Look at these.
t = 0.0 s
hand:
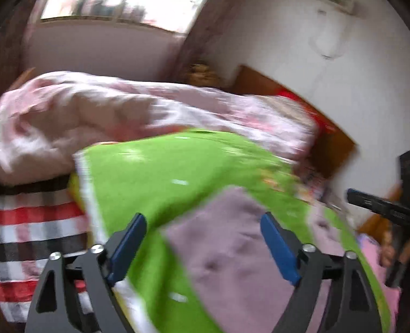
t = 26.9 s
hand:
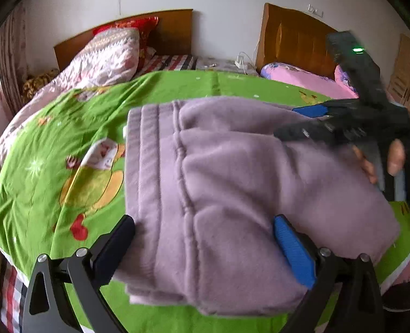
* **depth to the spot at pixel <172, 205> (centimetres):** 10.6
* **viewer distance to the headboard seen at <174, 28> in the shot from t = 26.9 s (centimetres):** 104.3
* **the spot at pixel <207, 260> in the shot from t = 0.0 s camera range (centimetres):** 16.2
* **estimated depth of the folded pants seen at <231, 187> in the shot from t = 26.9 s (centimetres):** 11.1
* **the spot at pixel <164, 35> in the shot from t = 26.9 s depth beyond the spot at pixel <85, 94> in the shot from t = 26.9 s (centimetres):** 76.0
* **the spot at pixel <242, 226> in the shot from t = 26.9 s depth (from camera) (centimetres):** 9.5
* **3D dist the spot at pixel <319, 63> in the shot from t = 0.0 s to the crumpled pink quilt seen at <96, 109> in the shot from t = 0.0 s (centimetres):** 179.4
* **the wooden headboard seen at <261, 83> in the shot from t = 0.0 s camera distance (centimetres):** 155.6
